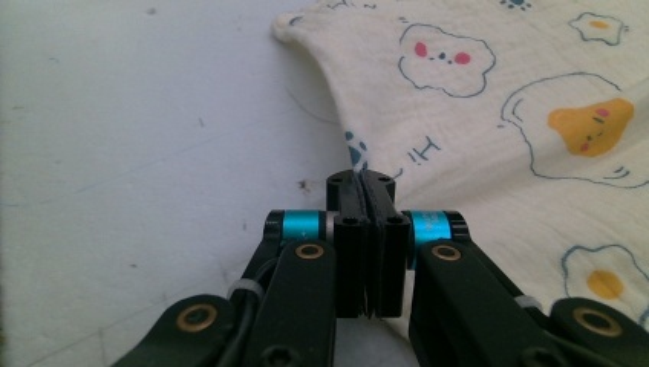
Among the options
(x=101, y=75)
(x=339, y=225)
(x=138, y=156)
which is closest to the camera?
(x=339, y=225)

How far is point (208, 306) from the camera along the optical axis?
59 millimetres

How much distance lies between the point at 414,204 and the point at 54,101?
0.562 ft

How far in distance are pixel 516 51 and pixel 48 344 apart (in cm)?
23.5

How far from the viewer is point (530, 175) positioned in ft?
0.404

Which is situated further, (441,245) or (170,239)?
(170,239)

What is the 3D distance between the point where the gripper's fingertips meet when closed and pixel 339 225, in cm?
3.6

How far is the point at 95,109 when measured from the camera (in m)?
0.154

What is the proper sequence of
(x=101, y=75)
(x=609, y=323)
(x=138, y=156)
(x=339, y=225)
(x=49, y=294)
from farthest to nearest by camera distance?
(x=101, y=75)
(x=138, y=156)
(x=49, y=294)
(x=339, y=225)
(x=609, y=323)

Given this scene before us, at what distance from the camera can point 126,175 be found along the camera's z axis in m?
0.134

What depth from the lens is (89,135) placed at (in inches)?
5.73

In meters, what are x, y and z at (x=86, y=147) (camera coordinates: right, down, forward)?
(-0.103, -0.015, 0.142)

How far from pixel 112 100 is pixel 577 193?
199mm

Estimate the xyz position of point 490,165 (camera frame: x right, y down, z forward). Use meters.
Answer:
(0.060, -0.006, 0.120)

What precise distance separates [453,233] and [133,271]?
0.339 feet

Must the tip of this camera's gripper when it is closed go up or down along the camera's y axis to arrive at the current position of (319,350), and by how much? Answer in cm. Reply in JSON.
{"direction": "down", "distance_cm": 1.7}

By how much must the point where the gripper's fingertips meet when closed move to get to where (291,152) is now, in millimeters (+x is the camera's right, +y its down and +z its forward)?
(-24, -21, 27)

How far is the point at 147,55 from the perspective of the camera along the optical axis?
0.576ft

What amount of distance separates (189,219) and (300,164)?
48 millimetres

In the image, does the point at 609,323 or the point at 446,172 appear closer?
the point at 609,323

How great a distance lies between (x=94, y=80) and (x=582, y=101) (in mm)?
238

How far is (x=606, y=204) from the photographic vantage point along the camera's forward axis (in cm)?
10.9

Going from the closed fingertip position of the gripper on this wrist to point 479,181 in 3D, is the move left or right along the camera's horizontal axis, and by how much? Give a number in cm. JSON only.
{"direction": "right", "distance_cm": 4.5}

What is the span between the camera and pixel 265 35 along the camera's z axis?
185mm

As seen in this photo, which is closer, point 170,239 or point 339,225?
point 339,225

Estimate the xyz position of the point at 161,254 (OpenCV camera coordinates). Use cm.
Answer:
(-5.7, 2.5, 11.6)

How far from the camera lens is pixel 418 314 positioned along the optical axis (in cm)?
7.5
